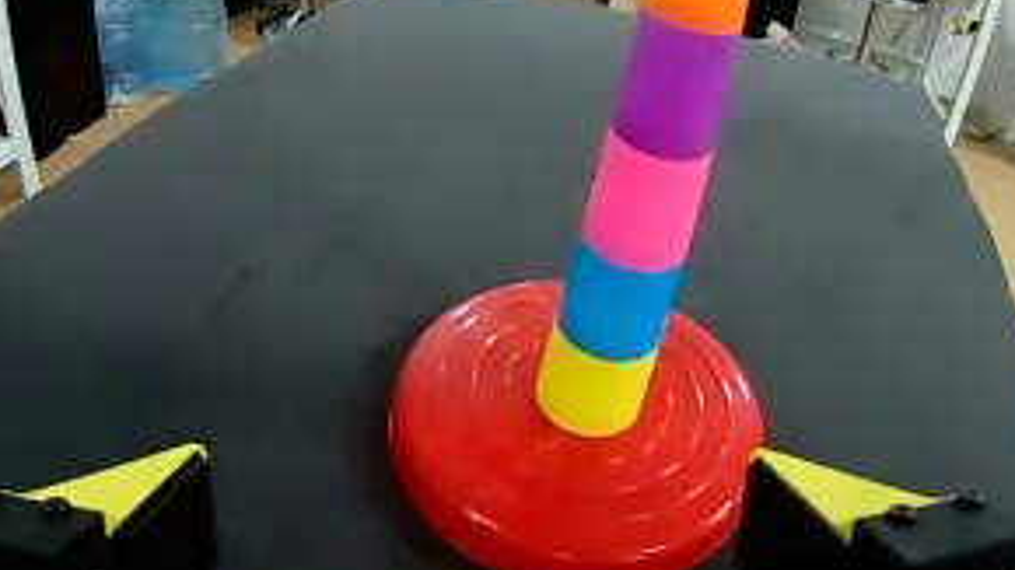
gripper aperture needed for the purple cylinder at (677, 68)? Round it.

approx. 3 cm

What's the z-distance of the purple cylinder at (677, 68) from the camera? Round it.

approx. 22 cm

